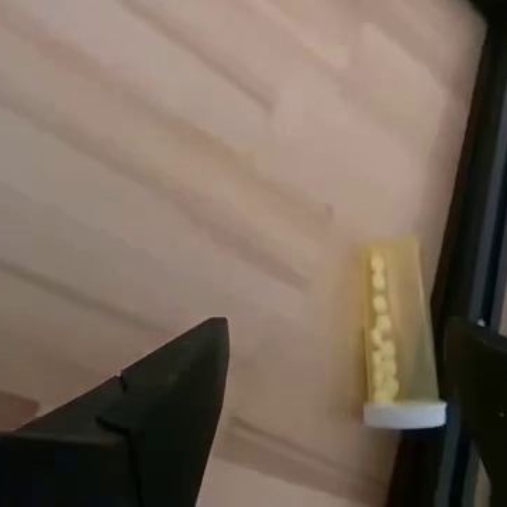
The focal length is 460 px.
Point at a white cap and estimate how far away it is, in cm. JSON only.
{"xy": [413, 414], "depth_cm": 15.2}
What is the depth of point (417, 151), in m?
0.202
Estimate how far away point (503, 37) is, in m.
0.237
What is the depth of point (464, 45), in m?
0.237
